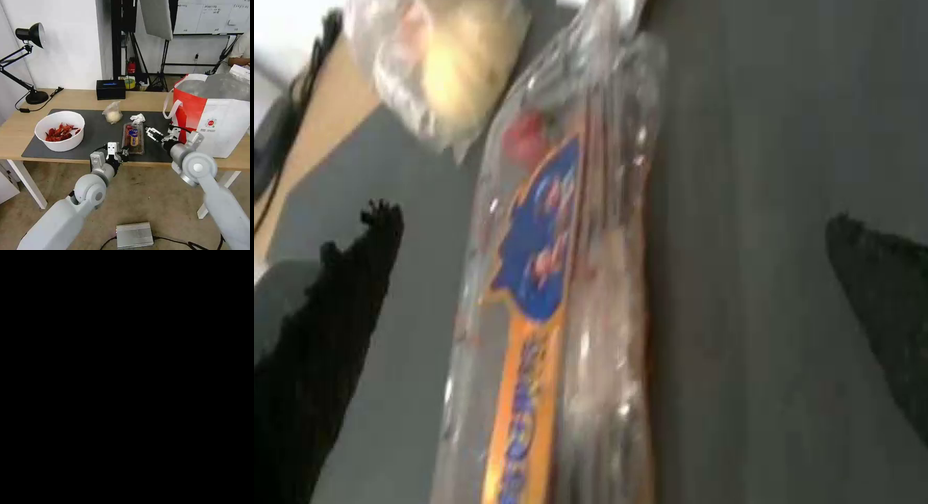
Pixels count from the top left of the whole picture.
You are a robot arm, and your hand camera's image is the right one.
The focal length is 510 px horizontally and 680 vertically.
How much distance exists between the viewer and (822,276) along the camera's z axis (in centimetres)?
17.5

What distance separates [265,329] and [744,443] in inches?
5.75

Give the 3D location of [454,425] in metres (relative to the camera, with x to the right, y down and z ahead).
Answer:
(-0.056, 0.054, 0.209)

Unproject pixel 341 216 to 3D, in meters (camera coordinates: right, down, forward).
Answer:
(-0.239, -0.026, 0.475)

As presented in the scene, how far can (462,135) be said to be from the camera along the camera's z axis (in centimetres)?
34.4

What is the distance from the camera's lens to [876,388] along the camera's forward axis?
0.507 feet

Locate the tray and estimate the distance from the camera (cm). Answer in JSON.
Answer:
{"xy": [558, 318], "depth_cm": 18.9}

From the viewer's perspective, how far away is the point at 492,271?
0.225 metres

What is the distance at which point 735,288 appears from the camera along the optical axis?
194 mm

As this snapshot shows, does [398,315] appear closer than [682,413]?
No

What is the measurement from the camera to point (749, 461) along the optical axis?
171 mm

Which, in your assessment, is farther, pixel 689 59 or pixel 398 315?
pixel 398 315

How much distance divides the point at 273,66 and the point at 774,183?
3.387ft

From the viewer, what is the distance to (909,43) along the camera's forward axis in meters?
0.181

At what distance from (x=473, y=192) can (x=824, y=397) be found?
0.234 m

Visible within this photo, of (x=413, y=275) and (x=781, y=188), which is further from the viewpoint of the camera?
(x=413, y=275)

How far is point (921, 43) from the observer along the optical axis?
0.178 meters
